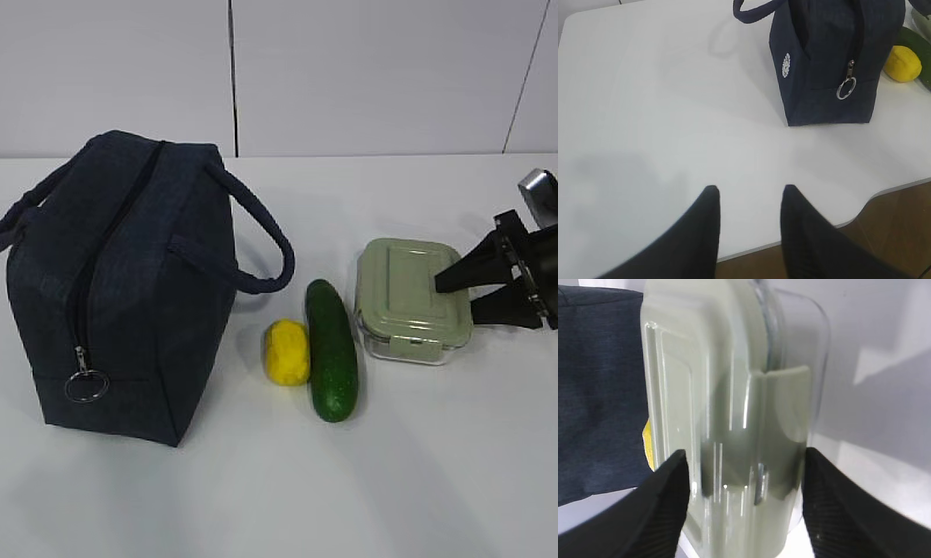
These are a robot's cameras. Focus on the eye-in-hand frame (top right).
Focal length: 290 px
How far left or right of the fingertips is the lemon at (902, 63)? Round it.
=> right by 24 cm
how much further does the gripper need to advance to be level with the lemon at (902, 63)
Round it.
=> 36 cm
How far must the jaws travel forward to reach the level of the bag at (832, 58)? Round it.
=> 23 cm
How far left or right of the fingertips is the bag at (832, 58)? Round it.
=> right by 9 cm
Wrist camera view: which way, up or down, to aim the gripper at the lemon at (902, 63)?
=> up
